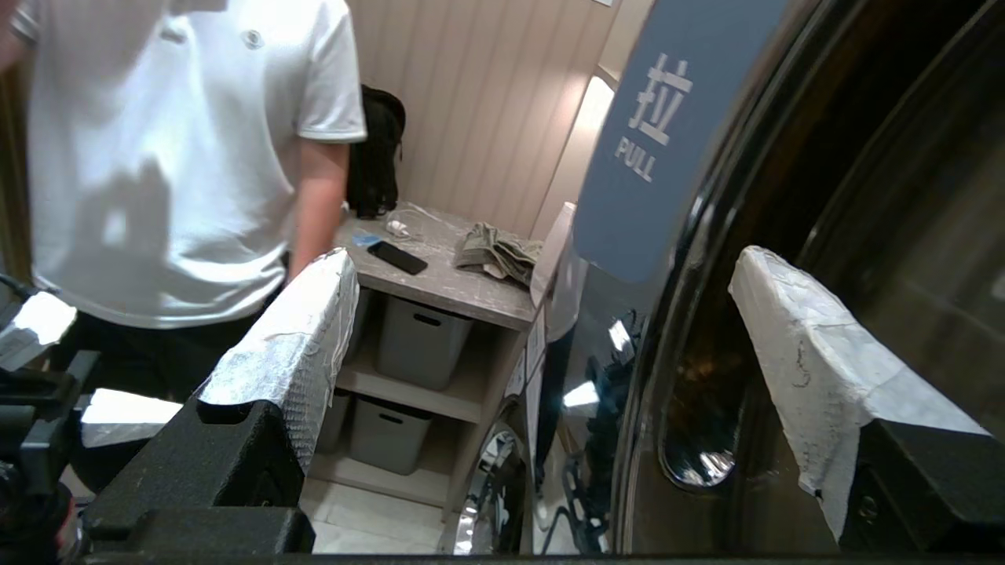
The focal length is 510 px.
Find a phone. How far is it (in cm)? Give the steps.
Pixel: (381, 249)
Endpoints: (372, 244), (423, 270)
Size in the image = √((423 − 372)² + (270 − 244)²) = 57 px
Real size ≈ 15.5 cm
Depth = focal length × real size / size in the image = 510 × 15.5 / 57 = 138.7 cm
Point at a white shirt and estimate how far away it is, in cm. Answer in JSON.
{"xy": [183, 87], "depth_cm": 67.7}
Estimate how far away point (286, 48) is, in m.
0.696
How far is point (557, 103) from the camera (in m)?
1.502
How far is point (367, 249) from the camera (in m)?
1.340
